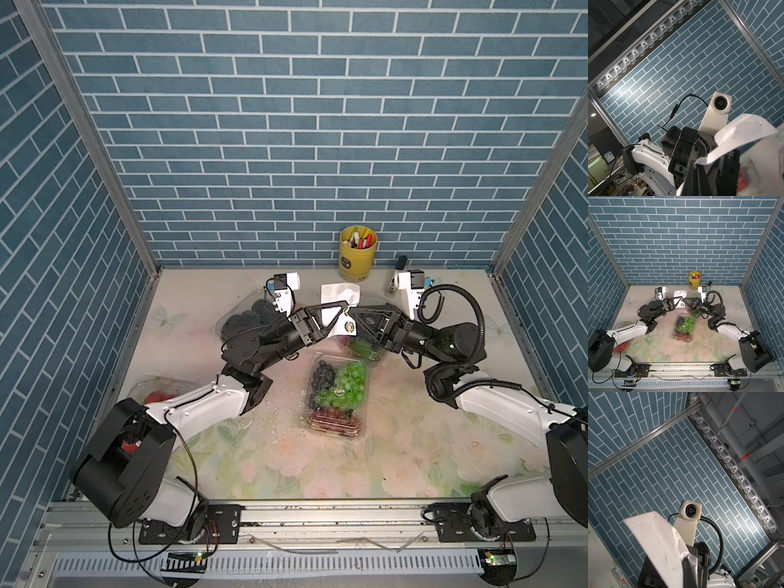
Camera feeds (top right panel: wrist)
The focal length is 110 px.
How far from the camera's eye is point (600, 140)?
80.3cm

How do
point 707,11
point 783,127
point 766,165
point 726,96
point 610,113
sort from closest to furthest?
point 726,96, point 766,165, point 783,127, point 707,11, point 610,113

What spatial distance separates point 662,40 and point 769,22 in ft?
1.96

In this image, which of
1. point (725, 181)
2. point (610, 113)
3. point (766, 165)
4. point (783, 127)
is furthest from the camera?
point (610, 113)

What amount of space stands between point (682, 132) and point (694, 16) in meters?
0.75

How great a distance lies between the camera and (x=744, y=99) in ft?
2.26

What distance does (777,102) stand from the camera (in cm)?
66.3

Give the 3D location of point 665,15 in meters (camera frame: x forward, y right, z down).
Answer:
(0.778, -0.134, -0.520)

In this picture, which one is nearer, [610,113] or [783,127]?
[783,127]

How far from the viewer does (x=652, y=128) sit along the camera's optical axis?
75.0 cm

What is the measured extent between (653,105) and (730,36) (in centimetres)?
64.2

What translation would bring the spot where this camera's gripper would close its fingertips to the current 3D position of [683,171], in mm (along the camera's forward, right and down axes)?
(83, -11, 57)

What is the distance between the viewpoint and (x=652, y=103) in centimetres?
74.9

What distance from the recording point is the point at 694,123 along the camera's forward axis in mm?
724

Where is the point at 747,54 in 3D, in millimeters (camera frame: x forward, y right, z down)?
(684, 397, -257)

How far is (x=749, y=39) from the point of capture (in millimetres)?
666

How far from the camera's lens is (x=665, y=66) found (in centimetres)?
73.7

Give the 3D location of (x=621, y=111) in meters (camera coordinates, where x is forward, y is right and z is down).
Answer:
(0.771, -0.430, 0.086)

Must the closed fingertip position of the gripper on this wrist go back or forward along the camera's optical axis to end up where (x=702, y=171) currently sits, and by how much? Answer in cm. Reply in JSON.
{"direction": "back", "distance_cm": 1.9}

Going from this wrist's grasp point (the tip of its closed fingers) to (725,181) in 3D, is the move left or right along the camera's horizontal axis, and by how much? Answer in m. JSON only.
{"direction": "right", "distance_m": 0.051}

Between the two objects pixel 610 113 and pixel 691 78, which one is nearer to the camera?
pixel 691 78

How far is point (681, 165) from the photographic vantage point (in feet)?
0.59

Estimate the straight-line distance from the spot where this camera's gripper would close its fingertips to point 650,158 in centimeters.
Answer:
30.2

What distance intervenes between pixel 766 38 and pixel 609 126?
1080 millimetres

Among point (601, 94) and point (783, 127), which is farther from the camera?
point (601, 94)

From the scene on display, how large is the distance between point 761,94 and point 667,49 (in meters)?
0.66

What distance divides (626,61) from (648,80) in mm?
190
